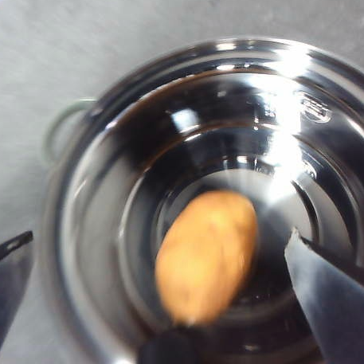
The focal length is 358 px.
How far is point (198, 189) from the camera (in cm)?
32.8
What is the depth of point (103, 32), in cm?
49.0
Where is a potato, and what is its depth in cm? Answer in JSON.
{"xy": [206, 252], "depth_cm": 23.0}
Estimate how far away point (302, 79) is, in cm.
22.5
